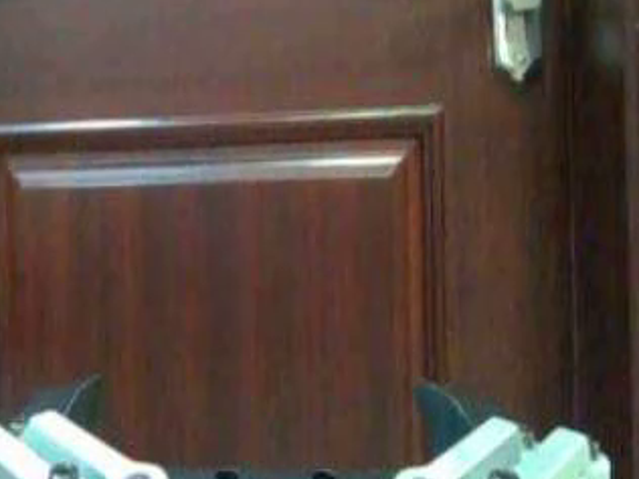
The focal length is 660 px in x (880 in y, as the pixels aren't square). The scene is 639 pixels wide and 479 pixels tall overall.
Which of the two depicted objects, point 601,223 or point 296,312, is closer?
point 601,223

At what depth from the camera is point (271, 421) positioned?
24.96 inches

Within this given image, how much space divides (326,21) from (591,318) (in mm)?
306

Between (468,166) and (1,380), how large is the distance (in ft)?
1.56

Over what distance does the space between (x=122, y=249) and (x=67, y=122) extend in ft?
0.35

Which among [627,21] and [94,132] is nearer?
[627,21]

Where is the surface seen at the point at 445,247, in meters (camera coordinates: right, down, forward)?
(0.116, 0.004, 0.636)

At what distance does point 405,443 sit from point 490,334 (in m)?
0.11

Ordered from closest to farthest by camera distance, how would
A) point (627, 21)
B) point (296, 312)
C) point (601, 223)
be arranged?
point (627, 21) < point (601, 223) < point (296, 312)

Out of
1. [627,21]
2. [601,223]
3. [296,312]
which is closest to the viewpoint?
[627,21]

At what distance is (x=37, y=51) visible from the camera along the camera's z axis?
23.61 inches

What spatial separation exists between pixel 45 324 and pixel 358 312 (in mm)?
303

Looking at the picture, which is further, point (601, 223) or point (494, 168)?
point (494, 168)

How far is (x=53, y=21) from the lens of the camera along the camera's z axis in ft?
1.97

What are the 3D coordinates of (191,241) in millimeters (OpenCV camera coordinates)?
(-124, 1, 620)

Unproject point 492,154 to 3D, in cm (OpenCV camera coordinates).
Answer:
(15.9, -6.1, 63.4)

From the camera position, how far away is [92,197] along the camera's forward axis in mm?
611

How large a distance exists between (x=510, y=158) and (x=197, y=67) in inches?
11.85

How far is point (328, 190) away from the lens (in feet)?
2.06

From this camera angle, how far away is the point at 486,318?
641 mm

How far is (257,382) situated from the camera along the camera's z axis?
63.1 centimetres

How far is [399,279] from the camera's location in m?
0.64

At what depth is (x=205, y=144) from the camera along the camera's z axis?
0.62 m
